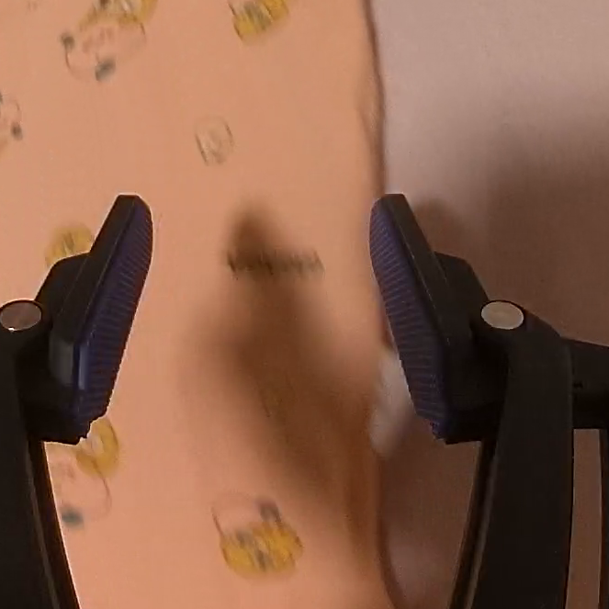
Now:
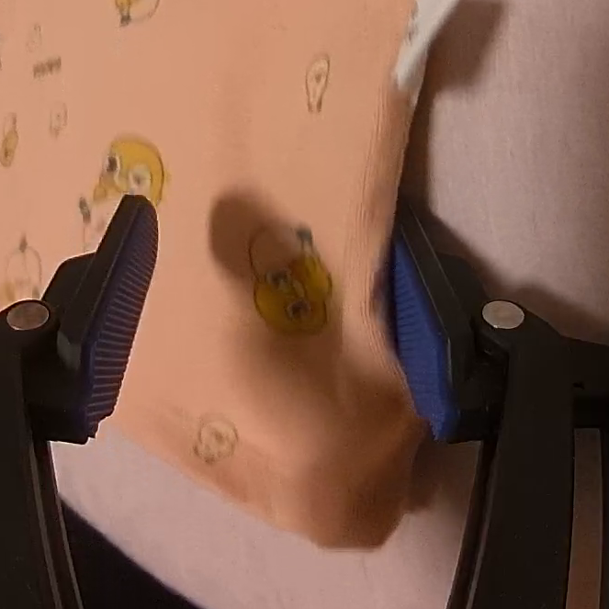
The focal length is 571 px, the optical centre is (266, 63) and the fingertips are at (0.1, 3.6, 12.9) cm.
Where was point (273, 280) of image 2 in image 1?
[238, 538]
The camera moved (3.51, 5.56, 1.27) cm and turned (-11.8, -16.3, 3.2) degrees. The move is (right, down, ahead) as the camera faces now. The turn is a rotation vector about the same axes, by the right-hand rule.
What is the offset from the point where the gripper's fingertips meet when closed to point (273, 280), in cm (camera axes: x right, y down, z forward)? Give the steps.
Same point in image 1: (238, 538)
Lens distortion: significant, but it mostly cancels in the depth
Without the rotation = (238, 538) rotated by (11.8, 16.3, -3.2) degrees = (417, 373)
Shift in x = 417 - 273 = 144 px
Pixels from centre = 417 - 266 = 151 px
Depth = (focal length * move right - pixels from centre * move ahead) / shift = (571 * 3.51 - 151 * 1.27) / 144 = (2004.21 - 191.77) / 144 = 1812.44 / 144 = 12.6 cm
Right of the camera ~ 0.2 cm
Down from the camera ~ 5.0 cm
From the fingertips = (right, down, depth) - fingertips = (0.2, 5.0, 12.6) - (0.1, 3.6, 12.9) = (0.1, 1.4, -0.3) cm
Between the fingers? maybe
